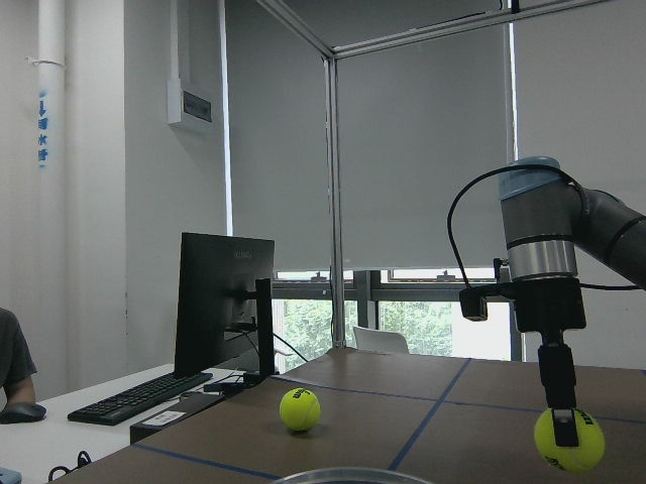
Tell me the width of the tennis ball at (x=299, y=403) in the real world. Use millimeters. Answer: 66
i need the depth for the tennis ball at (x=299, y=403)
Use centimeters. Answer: 76.2
